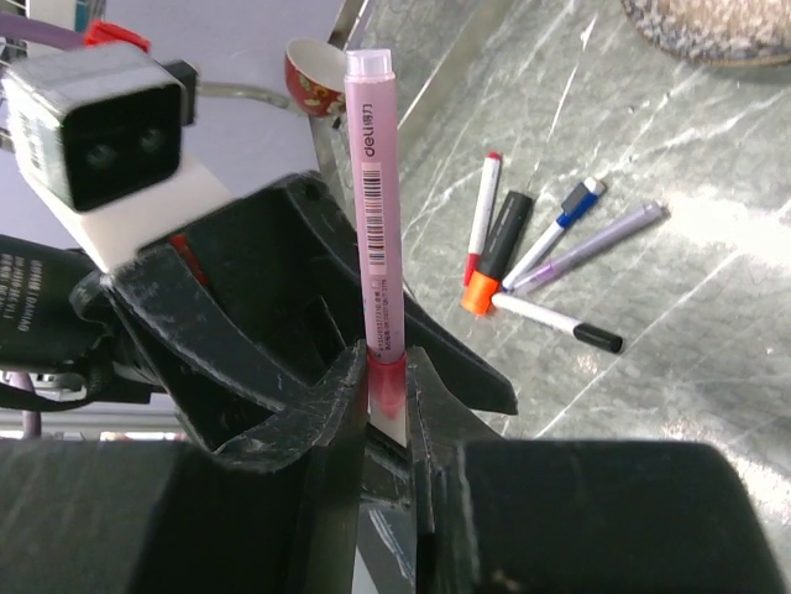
- Work out whether the pink pen or the orange cap seen at 476,297 is the more distant one.
- The orange cap
- Work out whether the red cap seen at 471,264 or the black cap seen at 600,337 is the more distant one.
- The red cap
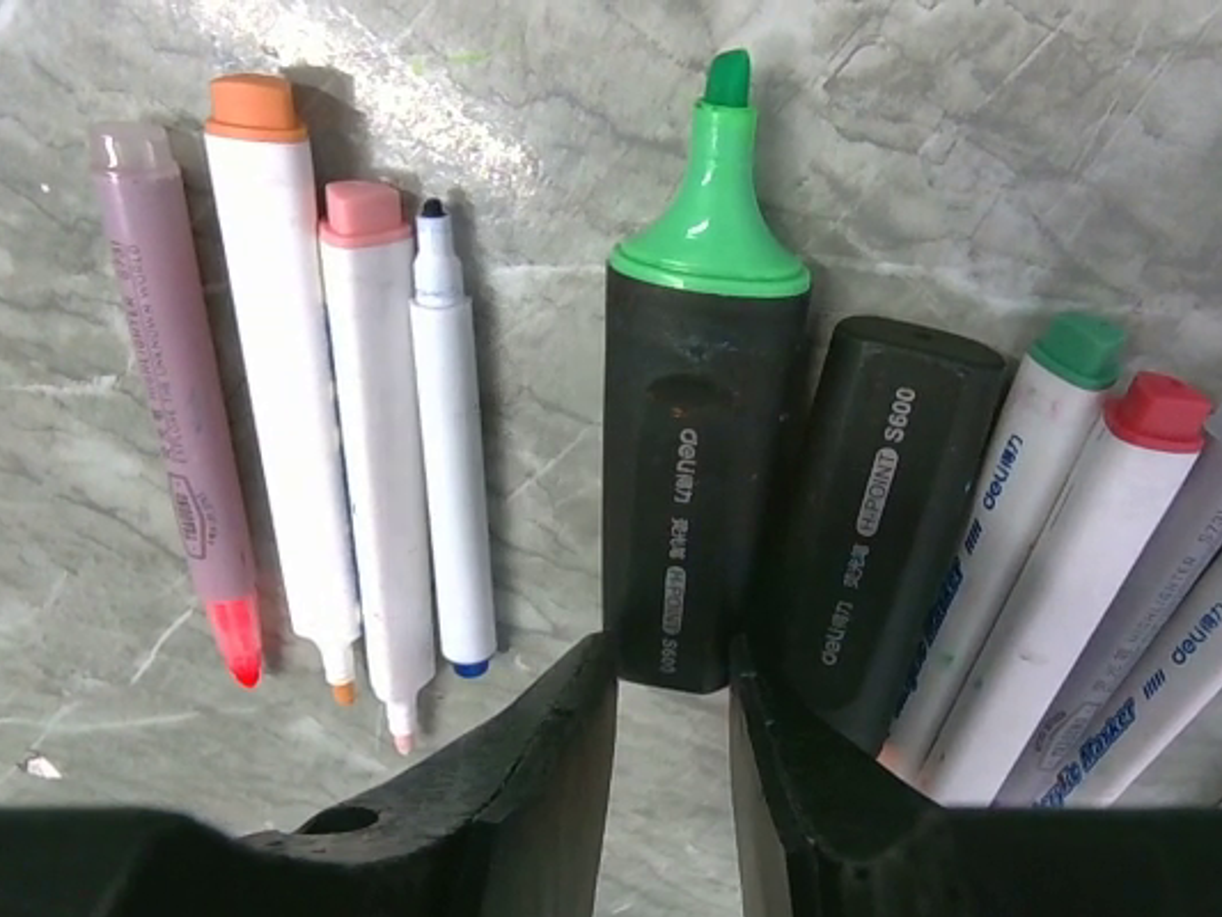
- Work out whether the red cap seen at 1158,411 or the capped black highlighter is the more distant one.
- The capped black highlighter
